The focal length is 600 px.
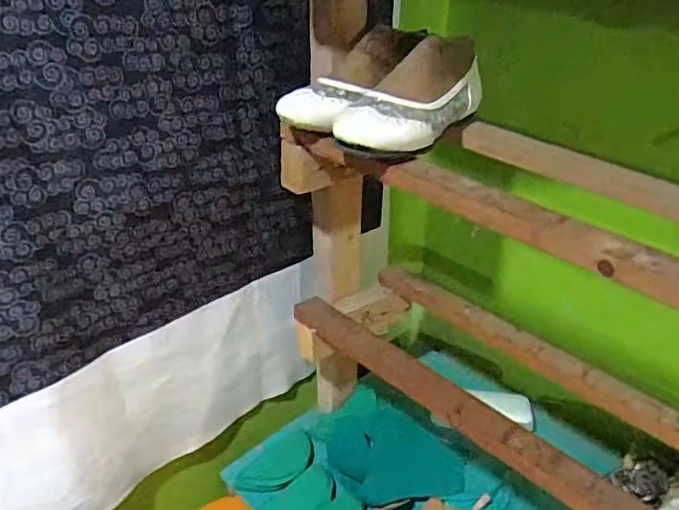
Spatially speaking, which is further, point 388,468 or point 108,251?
point 388,468

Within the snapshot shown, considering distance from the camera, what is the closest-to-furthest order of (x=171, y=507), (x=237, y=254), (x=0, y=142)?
(x=0, y=142), (x=237, y=254), (x=171, y=507)

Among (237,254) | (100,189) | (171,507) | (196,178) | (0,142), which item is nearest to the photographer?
(0,142)

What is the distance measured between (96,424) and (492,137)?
59.0 centimetres

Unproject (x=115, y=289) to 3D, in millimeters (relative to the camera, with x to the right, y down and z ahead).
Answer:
(-253, 39, 679)

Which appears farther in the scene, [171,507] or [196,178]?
[171,507]

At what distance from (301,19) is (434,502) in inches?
24.97

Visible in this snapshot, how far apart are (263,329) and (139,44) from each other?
0.436 metres

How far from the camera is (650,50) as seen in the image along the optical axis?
0.765 m

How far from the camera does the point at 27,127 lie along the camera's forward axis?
21.60 inches

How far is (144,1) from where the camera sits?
1.935ft

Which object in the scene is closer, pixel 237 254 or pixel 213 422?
pixel 237 254

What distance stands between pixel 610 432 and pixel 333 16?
69.6 centimetres

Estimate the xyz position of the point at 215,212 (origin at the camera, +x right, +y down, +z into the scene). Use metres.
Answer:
(-0.153, -0.053, 0.745)

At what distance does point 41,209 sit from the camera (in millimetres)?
584

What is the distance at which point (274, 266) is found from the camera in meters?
0.852

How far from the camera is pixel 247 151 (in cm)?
74.1

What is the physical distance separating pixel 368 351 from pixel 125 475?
0.372 meters

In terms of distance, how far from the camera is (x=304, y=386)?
102.1cm

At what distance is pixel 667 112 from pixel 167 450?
2.629 ft

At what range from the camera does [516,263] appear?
979mm

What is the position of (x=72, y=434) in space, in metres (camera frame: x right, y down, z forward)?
(-0.316, 0.213, 0.714)

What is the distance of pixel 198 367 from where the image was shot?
2.697 ft
